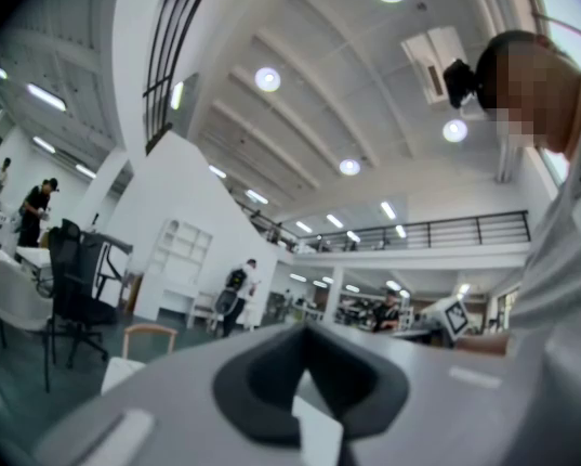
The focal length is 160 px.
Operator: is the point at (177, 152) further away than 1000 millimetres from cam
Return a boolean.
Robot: True
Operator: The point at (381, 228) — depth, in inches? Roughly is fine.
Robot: About 176 inches.
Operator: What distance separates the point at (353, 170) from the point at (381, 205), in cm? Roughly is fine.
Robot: Roughly 291 centimetres in a straight line.
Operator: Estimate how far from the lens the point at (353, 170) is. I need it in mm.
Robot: 4145 millimetres.
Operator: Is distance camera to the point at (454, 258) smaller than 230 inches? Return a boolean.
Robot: True
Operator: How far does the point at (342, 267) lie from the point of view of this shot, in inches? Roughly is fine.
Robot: The camera is 188 inches from the point at (342, 267).
